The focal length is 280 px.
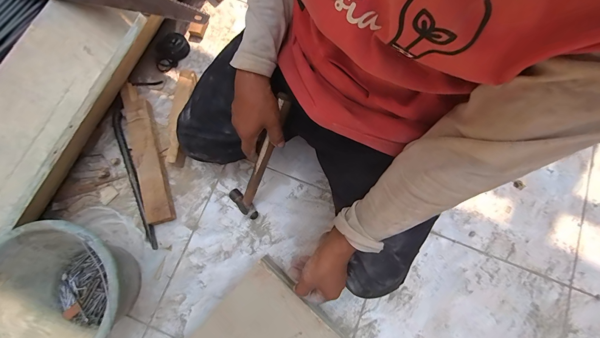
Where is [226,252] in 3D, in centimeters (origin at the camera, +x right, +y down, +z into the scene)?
(-16.0, 18.3, 62.1)

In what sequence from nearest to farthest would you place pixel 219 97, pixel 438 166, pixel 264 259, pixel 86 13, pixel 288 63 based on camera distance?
1. pixel 438 166
2. pixel 288 63
3. pixel 219 97
4. pixel 264 259
5. pixel 86 13

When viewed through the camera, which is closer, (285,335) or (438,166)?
(438,166)

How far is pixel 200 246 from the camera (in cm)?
62.4

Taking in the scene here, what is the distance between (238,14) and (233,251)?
1.992 ft

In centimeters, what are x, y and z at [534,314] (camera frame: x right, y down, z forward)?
(48.8, 30.2, 59.0)

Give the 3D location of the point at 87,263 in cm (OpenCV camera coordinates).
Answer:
(-44.5, 19.8, 59.6)

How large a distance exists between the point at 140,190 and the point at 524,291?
0.847 metres

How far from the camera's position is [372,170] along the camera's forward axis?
48.3 centimetres

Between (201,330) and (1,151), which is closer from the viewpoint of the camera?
(201,330)

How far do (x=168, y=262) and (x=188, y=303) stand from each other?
9.9 centimetres

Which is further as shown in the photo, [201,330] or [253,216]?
[253,216]

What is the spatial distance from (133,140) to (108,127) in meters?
0.086

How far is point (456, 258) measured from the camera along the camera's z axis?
616 millimetres

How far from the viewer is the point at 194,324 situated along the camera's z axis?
0.586m

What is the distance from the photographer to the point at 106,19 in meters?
0.617

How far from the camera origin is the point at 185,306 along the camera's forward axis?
0.593 m

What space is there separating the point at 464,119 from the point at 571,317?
1.986ft

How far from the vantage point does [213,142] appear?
542mm

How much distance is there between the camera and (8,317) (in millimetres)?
493

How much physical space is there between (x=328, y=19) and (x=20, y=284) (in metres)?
0.710

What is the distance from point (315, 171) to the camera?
25.93 inches

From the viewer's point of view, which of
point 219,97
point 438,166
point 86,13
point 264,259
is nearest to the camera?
point 438,166
